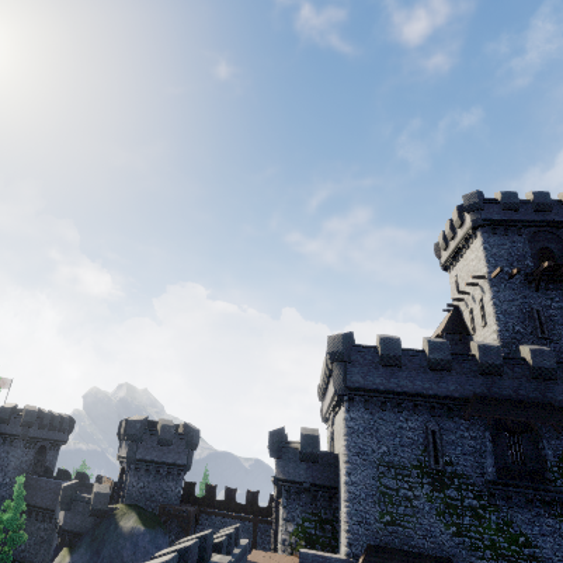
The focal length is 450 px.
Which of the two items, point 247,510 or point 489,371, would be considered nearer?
point 489,371

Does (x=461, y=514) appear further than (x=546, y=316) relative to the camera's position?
No

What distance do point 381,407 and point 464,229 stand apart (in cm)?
2122

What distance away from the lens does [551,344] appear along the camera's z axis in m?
38.6

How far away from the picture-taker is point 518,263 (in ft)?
134

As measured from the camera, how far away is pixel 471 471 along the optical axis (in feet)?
99.6

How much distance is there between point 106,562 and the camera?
35.7 metres

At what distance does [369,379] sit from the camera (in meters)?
31.9

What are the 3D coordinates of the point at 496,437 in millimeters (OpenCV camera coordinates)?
(12687, 9151, 31383)

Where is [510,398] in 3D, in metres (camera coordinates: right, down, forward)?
(13.65, 6.79, 31.39)

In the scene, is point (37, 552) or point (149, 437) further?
point (37, 552)

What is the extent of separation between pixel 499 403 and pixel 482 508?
5989 millimetres

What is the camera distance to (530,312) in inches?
1554

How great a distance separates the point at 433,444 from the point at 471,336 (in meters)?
16.7

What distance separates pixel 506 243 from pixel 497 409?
54.6 feet

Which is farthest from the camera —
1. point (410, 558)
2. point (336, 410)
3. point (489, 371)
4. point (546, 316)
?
point (546, 316)

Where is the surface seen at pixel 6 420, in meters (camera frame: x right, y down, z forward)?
(-31.34, 15.53, 49.00)

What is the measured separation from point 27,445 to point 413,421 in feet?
141

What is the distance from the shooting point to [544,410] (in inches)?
1213

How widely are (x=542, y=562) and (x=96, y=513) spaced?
102 ft

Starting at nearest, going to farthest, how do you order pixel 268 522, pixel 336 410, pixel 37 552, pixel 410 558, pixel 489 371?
1. pixel 410 558
2. pixel 489 371
3. pixel 336 410
4. pixel 268 522
5. pixel 37 552

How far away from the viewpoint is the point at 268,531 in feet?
140

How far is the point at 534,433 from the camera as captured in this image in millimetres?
31457
